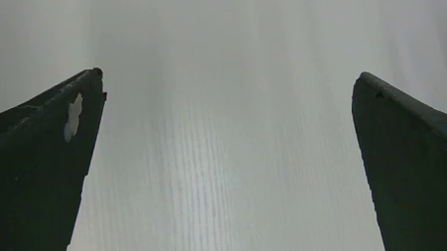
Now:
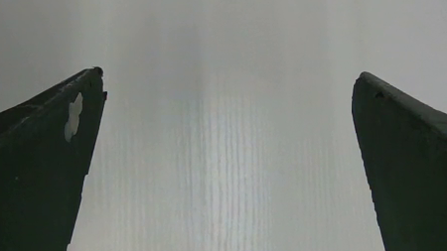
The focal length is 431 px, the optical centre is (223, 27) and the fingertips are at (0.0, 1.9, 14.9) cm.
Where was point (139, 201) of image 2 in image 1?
[101, 204]
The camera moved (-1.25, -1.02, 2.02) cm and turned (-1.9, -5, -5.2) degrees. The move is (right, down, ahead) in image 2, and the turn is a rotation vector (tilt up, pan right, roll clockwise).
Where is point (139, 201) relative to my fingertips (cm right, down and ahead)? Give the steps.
Same point in image 1: (101, 204)
Lens distortion: small
Corrected for the turn = (101, 204) rotated by (1.9, 5, 5.2) degrees = (128, 174)
Shift in y = 174 - 201 = -27 px
Pixels from centre = 174 - 27 = 147 px
Depth = (focal length · move down - pixels from centre · move ahead) / shift = (431 · (-1.02) - 147 · 2.02) / (-27) = (-439.62 - 296.94) / (-27) = -736.56 / (-27) = 27.3 cm
Right of the camera = (x - centre x) · depth / focal length = (139 - 223) · 27.3 / 431 = -5.3 cm
Down from the camera = (y - centre y) · depth / focal length = (201 - 27) · 27.3 / 431 = 11.0 cm
Offset = (right, down, depth) - fingertips = (-5.3, 11.0, 27.3) - (0.0, 1.9, 14.9) = (-5.3, 9.1, 12.4) cm
Between the fingers? no
